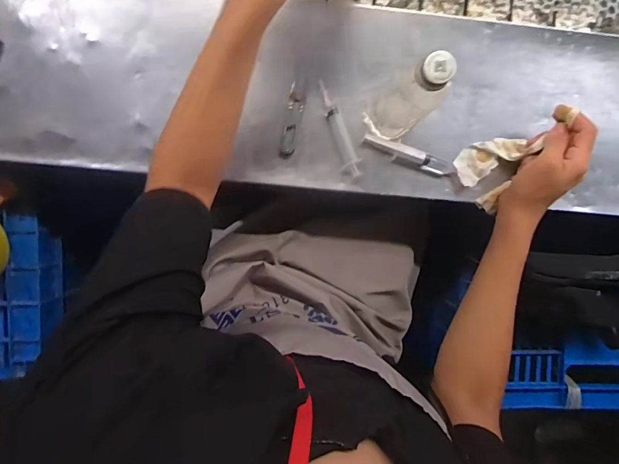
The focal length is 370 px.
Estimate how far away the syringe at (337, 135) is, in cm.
50.3
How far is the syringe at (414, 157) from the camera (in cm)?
50.4
